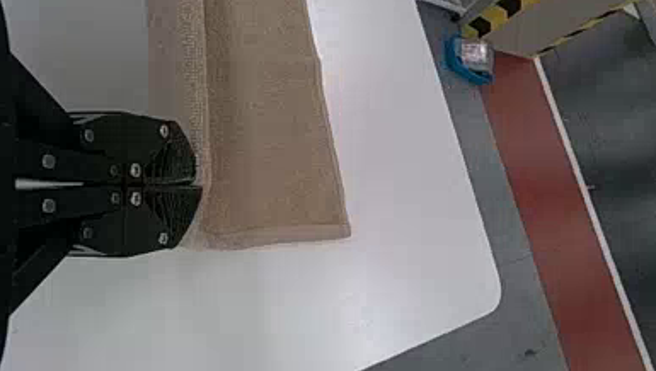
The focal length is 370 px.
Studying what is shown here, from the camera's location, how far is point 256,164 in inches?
13.77

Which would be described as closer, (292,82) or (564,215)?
(292,82)

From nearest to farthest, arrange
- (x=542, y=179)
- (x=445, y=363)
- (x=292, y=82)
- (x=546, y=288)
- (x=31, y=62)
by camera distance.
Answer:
(x=31, y=62) < (x=292, y=82) < (x=445, y=363) < (x=546, y=288) < (x=542, y=179)

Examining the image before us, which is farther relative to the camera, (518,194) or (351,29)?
(518,194)

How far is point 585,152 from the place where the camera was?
9.116ft

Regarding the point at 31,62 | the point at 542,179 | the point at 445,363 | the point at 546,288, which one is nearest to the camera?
the point at 31,62

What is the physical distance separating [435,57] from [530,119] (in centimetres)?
89.0

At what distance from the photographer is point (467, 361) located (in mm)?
1498

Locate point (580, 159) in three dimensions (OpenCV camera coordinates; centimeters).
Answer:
(184.0, -19.3, 269.6)

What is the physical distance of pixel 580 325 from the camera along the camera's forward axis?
6.651ft

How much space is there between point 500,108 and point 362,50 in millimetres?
2067

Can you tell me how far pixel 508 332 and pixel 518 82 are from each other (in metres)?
1.665

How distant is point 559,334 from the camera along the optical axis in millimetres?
1896

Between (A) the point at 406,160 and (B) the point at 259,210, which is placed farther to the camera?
(A) the point at 406,160

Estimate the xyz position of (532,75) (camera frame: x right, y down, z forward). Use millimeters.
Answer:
(1471, -792, 2654)

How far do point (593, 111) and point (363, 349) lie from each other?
142.32 inches

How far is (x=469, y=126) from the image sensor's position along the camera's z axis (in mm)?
2010

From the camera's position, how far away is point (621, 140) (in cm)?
325.6

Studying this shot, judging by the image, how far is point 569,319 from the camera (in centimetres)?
199.0

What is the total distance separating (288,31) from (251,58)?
6.7 cm

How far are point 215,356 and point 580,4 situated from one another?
264.6 cm

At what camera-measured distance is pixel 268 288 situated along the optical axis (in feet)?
1.074

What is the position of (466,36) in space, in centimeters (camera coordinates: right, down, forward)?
(84.7, -91.6, 226.1)
